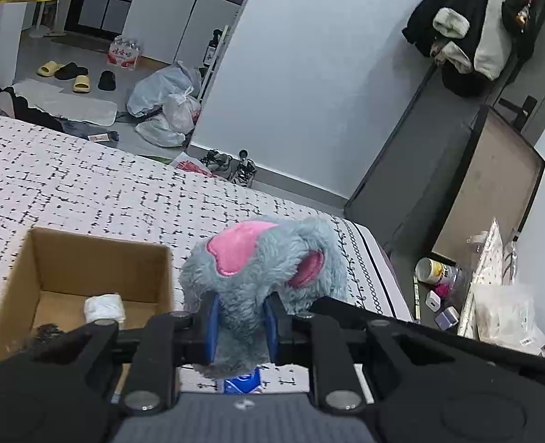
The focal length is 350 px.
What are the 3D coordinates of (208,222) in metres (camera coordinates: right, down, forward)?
(-0.106, 0.002, 0.565)

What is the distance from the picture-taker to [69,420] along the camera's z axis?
4.6 centimetres

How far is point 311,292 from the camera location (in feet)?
0.512

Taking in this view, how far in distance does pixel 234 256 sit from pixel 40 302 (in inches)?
11.52

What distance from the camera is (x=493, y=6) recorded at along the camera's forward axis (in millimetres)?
850

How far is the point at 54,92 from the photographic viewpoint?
4.940ft

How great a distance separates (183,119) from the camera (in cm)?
152.1

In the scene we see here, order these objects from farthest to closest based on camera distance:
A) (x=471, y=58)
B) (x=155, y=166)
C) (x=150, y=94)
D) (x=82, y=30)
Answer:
(x=82, y=30), (x=150, y=94), (x=471, y=58), (x=155, y=166)

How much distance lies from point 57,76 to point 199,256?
7.023ft

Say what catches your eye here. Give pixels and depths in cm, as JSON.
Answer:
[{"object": "grey-blue plush toy", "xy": [266, 264], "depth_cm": 14.3}, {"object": "cardboard box", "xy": [95, 264], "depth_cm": 31.8}, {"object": "bedspread", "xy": [16, 186], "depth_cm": 42.2}]

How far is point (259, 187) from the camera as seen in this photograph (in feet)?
5.439

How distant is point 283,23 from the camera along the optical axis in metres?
1.267

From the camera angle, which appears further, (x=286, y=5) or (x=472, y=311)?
(x=286, y=5)

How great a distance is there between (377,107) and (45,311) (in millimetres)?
1581

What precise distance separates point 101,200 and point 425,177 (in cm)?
123.4

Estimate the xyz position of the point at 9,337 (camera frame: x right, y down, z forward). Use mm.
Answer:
(-216, 99, 211)

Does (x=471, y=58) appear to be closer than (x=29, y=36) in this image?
Yes

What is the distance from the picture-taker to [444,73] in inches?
45.93
